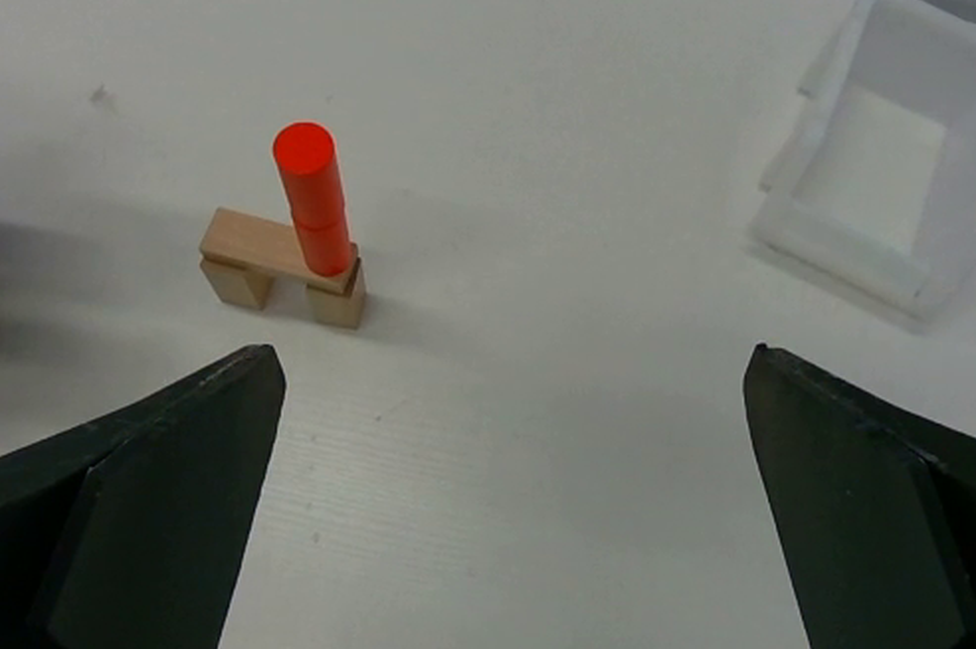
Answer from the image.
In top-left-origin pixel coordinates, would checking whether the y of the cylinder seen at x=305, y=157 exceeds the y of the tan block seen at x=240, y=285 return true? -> No.
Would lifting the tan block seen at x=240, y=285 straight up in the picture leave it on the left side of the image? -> Yes.
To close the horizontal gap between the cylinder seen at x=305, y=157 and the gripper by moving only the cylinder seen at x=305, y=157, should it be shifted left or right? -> Right.
